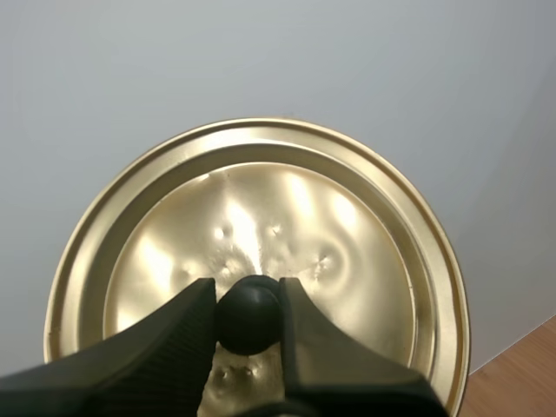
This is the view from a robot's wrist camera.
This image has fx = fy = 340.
**Question:** What's the depth of the spot at pixel (391, 75) in this frame (centimeters)? Answer in JSON.
**Answer:** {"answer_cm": 33.0}

**Question:** Tell me the distance between the camera and the spot at pixel (60, 90). (Unit: centimeters) Answer in JSON.
**Answer:** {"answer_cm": 26.3}

**Question:** What is the direct line distance between the spot at pixel (161, 13) and the spot at pixel (391, 75) (centimeters)? Answer in JSON.
**Answer:** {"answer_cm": 21.4}

**Question:** Please report the distance between the lens and the spot at pixel (161, 13). (Unit: centimeters) Answer in JSON.
**Answer:** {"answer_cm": 26.3}

**Question:** Compute the depth of the spot at pixel (310, 115) in camera coordinates. (Unit: centimeters) Answer in JSON.
**Answer:** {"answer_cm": 32.1}

**Question:** please estimate depth for the spot at pixel (491, 231)
(Unit: centimeters) Answer in JSON.
**Answer:** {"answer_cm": 45.0}

**Question:** The spot at pixel (81, 143) is how far from the camera (centimeters)? Answer in JSON.
**Answer:** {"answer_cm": 27.9}

**Question:** The spot at pixel (111, 37) is how far from the camera (centimeters)? Answer in JSON.
**Answer:** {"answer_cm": 26.0}

